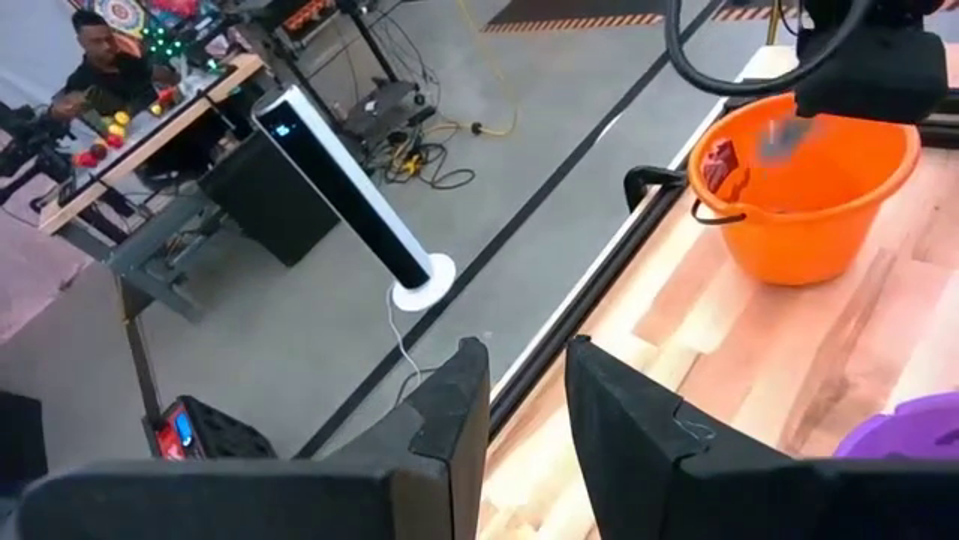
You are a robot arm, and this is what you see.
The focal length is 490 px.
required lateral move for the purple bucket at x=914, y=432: right
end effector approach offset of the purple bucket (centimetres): 13.9
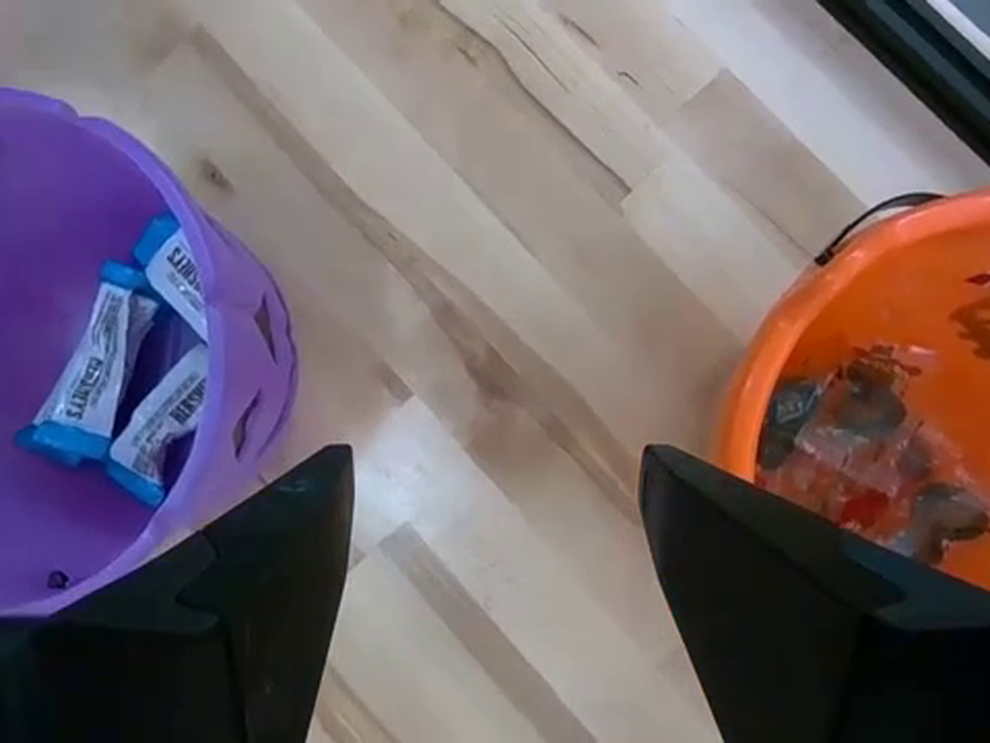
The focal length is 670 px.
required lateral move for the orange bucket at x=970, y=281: right
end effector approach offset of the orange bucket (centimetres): 13.1
